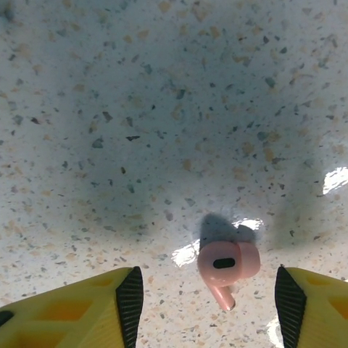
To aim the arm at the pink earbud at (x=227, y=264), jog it 0.2 inches right and 0.2 inches up.
